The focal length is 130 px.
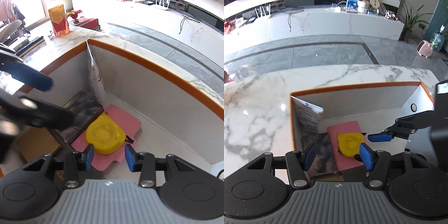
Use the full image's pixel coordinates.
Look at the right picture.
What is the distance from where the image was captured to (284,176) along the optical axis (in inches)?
8.31

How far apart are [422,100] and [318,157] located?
0.235 metres

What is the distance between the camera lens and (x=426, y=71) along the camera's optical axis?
0.409 m

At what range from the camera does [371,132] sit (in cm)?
26.4

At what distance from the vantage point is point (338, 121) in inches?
10.66

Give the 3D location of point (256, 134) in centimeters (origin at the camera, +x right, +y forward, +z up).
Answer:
(-17.8, 24.5, -4.6)

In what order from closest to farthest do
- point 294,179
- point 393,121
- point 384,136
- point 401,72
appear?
point 294,179 < point 384,136 < point 393,121 < point 401,72

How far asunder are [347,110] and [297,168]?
0.189 m

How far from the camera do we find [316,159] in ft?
0.688

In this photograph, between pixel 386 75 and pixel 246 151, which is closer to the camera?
pixel 246 151

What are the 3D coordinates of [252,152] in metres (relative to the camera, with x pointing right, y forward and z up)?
(-0.181, 0.224, -0.083)

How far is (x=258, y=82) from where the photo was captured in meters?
0.315

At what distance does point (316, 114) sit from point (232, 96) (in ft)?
0.988

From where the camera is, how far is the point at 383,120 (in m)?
0.280

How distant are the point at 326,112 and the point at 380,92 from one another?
10.8 centimetres

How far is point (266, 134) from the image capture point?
247mm

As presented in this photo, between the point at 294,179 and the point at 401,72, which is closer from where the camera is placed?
the point at 294,179
